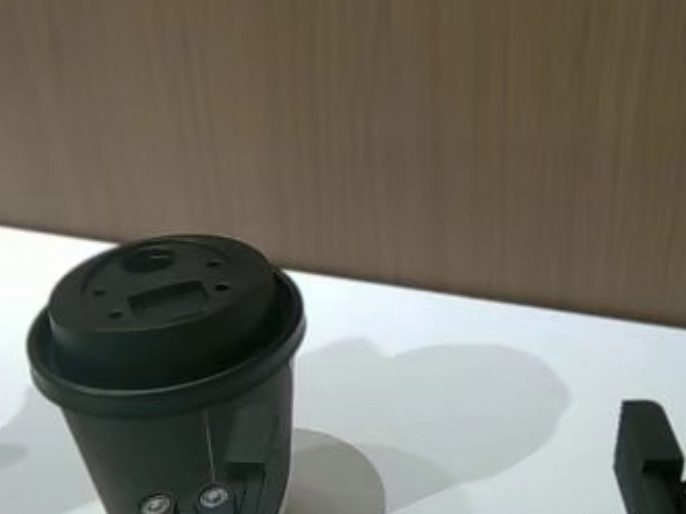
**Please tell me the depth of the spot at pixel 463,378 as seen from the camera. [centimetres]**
37.6

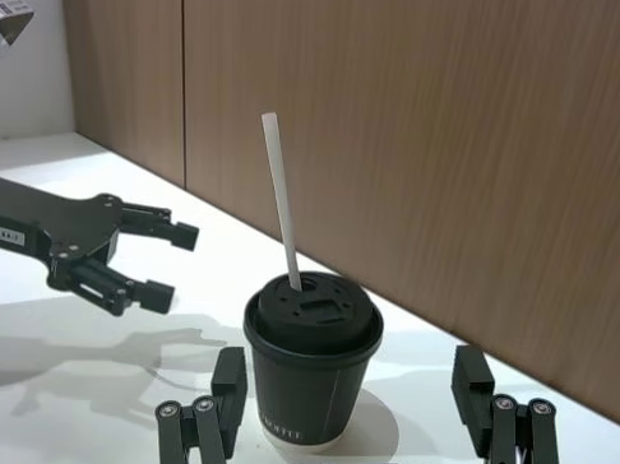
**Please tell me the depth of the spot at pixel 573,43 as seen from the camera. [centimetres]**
33.1

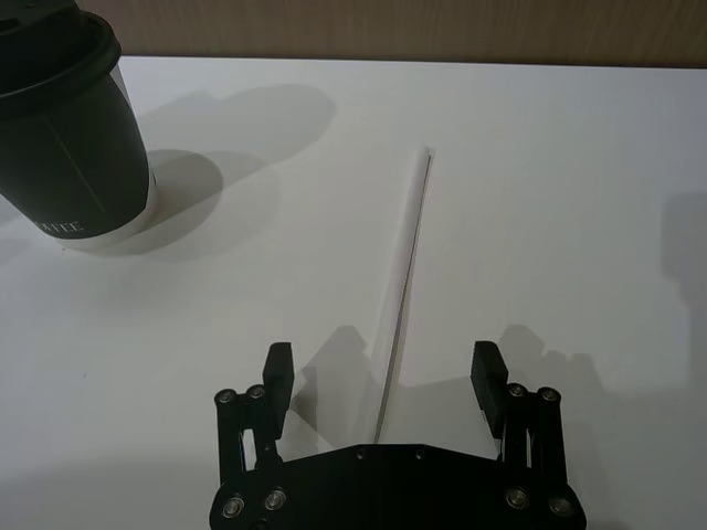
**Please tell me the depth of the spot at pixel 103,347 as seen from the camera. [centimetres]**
19.7

